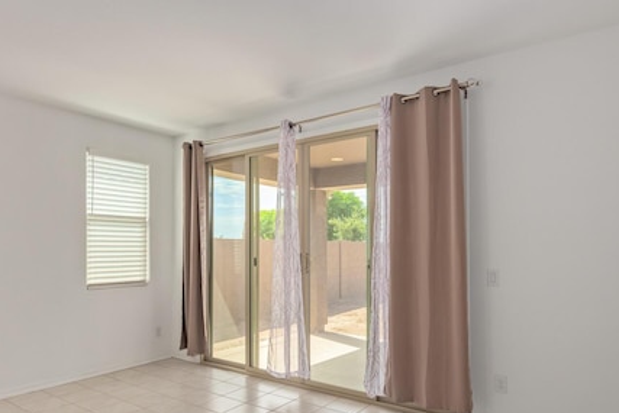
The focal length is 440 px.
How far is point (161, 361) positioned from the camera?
4922mm

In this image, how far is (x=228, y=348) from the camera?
4.69 metres

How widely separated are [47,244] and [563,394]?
4.43m

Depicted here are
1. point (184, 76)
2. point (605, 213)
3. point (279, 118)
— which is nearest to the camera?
point (605, 213)

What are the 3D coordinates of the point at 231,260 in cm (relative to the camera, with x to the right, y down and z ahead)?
(-86, 60, 472)

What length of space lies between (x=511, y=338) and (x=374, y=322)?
3.22 feet

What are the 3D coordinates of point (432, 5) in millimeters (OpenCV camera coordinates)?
(690, -1118, 2533)

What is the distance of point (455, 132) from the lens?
313 cm

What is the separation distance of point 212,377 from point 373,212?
7.81 ft

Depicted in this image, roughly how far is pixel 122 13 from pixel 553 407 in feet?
11.8

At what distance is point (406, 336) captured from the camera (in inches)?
127

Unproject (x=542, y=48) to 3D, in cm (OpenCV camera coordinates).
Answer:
(156, -105, 300)

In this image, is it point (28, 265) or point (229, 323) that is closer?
point (28, 265)

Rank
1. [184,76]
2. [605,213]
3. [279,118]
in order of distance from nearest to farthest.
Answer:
[605,213], [184,76], [279,118]

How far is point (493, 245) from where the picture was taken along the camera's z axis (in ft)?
10.1

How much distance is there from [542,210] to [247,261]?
281 centimetres

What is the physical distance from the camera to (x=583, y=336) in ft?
8.88

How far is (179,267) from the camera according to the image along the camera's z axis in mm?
5198

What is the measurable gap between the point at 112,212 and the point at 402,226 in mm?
3125

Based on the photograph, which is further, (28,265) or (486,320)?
(28,265)

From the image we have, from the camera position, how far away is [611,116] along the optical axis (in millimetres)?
2735

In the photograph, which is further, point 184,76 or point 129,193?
point 129,193

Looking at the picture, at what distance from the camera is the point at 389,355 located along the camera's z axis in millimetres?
3244
